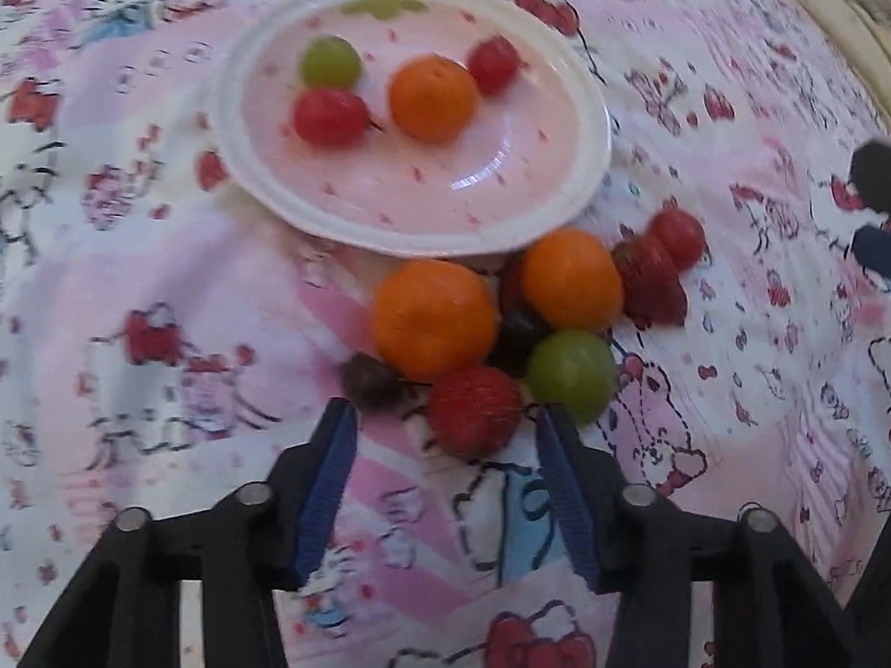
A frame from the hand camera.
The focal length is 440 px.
> Across, is the red strawberry located at 475,406 bigger than 1 centimeter?
yes
> Is the pink cartoon-print cloth located at 102,333 or is the red cherry tomato located at 675,227 the farther one from the camera?
The red cherry tomato is deeper.
> Do you think the red strawberry located at 475,406 or the green grape located at 329,61 is closer to the camera?
It looks like the red strawberry is nearer.
> At what distance from the camera does the small red tomato located at 495,61 appear?
Estimated at 20.5 centimeters.
